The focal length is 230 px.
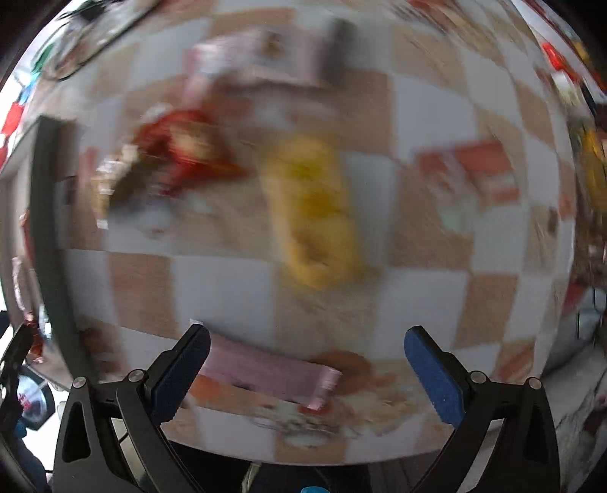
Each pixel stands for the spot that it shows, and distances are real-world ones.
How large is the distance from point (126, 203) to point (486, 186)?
29.3 centimetres

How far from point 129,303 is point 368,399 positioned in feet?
0.752

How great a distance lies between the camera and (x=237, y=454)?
198 mm

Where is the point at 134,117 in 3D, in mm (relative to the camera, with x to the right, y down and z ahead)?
(-140, -116, 125)

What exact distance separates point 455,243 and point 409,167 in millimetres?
69

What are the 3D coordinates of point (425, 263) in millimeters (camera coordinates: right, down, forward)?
(89, 3, 157)

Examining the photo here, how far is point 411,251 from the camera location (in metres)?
0.155

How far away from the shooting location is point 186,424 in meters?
0.187

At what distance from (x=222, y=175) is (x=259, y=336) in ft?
0.386

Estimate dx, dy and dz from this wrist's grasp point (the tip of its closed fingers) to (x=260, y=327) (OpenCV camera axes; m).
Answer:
(-0.034, 0.013, 0.034)

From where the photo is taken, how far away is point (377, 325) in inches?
6.53

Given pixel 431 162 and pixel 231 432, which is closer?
pixel 431 162

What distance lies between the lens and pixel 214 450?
19.7 centimetres

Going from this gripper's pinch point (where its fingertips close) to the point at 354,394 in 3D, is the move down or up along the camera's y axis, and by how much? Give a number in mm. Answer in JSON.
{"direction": "down", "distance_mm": 84}

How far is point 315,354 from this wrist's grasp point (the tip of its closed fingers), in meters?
0.055

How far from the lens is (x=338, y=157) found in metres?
0.141

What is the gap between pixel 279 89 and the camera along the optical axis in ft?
0.423

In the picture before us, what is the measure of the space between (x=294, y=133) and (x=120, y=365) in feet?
0.899

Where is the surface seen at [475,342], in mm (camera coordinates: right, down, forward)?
(168, 81, 174)

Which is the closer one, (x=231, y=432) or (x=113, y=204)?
(x=113, y=204)

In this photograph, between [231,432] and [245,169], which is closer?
[245,169]

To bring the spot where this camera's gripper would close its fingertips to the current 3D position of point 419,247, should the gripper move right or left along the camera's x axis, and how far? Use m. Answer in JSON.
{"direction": "right", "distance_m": 0.081}

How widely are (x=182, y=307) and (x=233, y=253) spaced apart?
6.2 centimetres

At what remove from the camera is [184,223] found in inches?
5.77

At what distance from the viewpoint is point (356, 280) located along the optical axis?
0.518 ft
